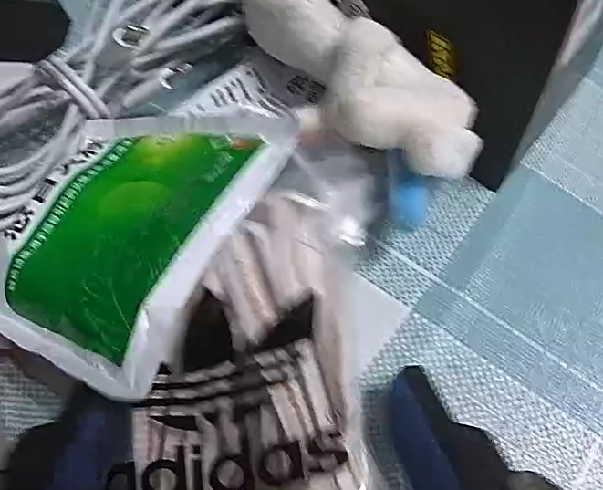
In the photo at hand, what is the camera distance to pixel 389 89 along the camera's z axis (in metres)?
0.133

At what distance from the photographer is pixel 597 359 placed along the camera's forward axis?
0.140 metres

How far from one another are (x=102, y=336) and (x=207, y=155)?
52mm

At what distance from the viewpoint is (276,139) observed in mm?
138

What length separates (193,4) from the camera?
16.7cm

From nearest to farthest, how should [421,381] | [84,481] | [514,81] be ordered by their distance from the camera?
[84,481], [421,381], [514,81]

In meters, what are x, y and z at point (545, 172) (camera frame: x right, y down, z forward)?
(0.085, -0.025, 0.181)

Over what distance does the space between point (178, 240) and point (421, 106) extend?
0.066m

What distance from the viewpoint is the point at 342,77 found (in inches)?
5.46

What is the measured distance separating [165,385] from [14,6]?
0.097 metres

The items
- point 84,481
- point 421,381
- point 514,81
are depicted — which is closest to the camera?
point 84,481

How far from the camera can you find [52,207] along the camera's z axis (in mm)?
123

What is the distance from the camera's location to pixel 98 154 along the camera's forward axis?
135 millimetres

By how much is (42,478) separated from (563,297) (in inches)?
5.55

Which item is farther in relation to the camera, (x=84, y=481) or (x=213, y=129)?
(x=213, y=129)

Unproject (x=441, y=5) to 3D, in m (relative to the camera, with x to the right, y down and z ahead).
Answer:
(0.039, -0.065, 0.140)

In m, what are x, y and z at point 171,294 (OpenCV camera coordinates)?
(-0.025, 0.010, 0.108)

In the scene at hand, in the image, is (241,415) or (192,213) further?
(192,213)

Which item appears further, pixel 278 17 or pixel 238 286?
pixel 278 17

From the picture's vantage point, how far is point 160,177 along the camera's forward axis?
0.129 m

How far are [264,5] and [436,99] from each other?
0.061 metres

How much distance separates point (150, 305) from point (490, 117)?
0.109 metres

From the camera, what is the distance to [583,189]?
0.178 m
